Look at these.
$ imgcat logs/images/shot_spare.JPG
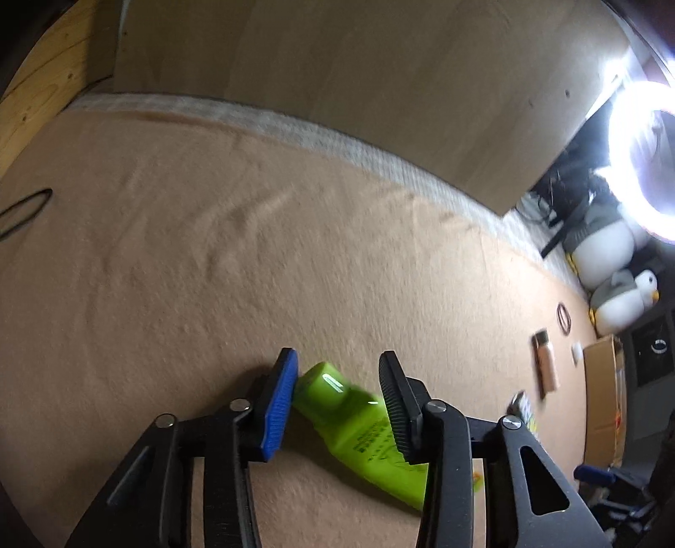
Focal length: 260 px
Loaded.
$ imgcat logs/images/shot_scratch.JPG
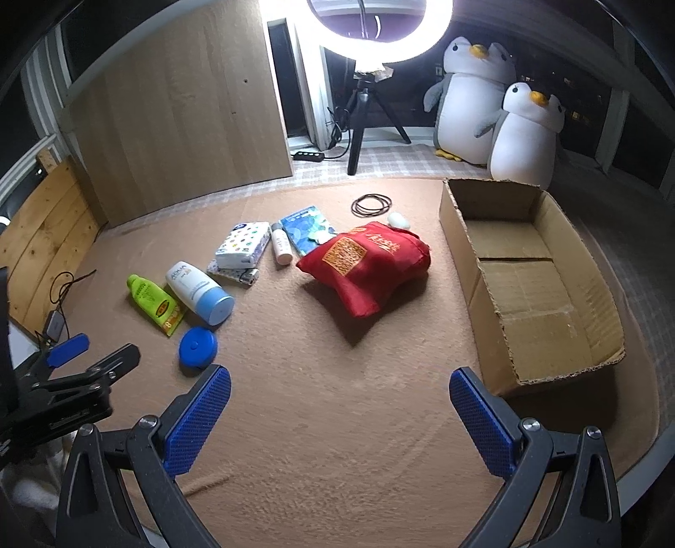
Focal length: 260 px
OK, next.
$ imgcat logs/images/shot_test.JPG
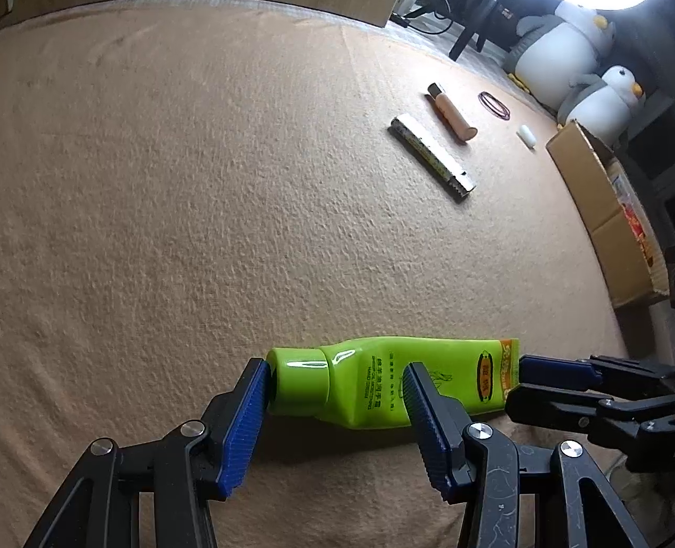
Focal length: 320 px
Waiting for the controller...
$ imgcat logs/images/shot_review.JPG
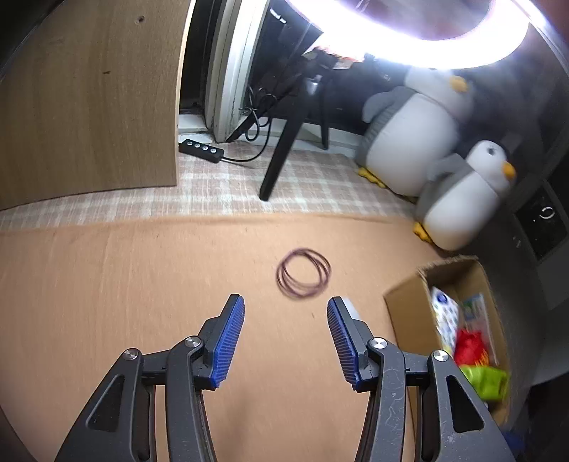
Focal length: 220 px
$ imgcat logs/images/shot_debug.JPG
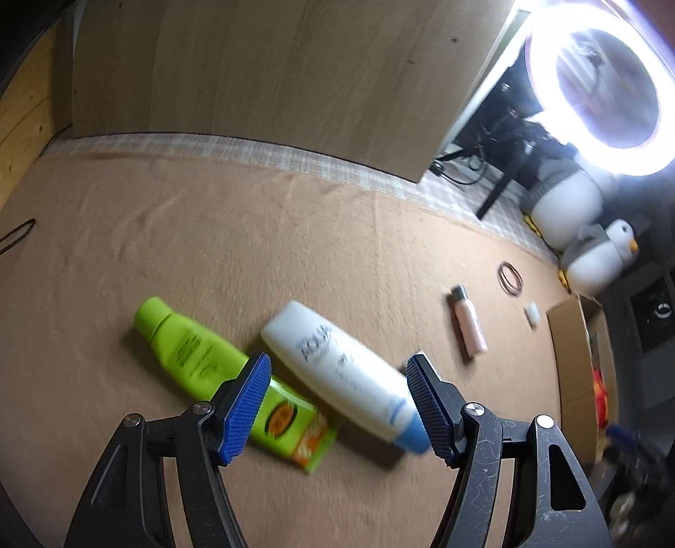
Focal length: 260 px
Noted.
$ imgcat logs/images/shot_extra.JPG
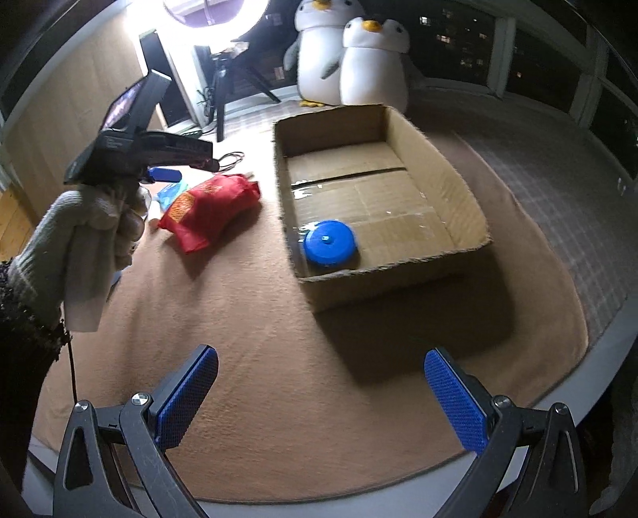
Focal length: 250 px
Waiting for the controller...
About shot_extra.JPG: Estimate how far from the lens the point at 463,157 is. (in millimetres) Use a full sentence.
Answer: Along the camera's viewing axis, the point at 463,157 is 305 millimetres out.
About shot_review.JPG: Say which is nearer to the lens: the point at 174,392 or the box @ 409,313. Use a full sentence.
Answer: The point at 174,392 and the box @ 409,313 differ in depth, and the closer of them is the point at 174,392.
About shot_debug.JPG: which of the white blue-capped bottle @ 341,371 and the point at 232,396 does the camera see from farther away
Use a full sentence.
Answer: From the camera's viewpoint, the farther of the white blue-capped bottle @ 341,371 and the point at 232,396 is the white blue-capped bottle @ 341,371.
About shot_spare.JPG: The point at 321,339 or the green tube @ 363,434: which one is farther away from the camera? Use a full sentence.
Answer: Of the point at 321,339 and the green tube @ 363,434, the one sitting further away is the point at 321,339.
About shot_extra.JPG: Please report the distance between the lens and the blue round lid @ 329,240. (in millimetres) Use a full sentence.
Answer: The blue round lid @ 329,240 lies at roughly 229 millimetres from the camera.
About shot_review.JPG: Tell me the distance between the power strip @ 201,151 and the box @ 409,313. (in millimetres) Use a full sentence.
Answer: The vector from the power strip @ 201,151 to the box @ 409,313 has a length of 327 millimetres.
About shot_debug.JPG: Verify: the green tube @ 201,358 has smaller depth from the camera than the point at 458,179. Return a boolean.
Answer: True
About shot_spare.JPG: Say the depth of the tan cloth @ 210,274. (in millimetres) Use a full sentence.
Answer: The tan cloth @ 210,274 is at a depth of 124 millimetres.
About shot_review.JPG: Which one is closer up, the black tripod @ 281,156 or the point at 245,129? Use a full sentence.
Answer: In the depth comparison of the black tripod @ 281,156 and the point at 245,129, the closer one is the black tripod @ 281,156.
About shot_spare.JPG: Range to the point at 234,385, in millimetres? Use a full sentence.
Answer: From where the picture was taken, the point at 234,385 is about 109 millimetres away.
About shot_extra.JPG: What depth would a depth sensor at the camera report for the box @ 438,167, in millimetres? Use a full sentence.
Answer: The camera sees the box @ 438,167 at a depth of 225 millimetres.
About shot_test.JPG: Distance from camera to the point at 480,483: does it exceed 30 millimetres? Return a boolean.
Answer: True
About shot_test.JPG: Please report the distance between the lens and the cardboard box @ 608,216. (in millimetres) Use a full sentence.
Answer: The depth of the cardboard box @ 608,216 is 285 millimetres.
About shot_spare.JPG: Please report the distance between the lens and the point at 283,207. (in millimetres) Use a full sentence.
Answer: Along the camera's viewing axis, the point at 283,207 is 159 millimetres out.
